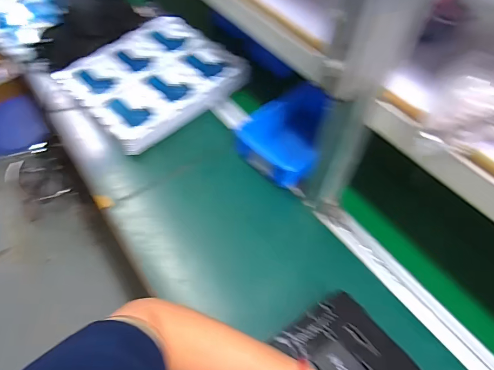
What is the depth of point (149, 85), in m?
0.74
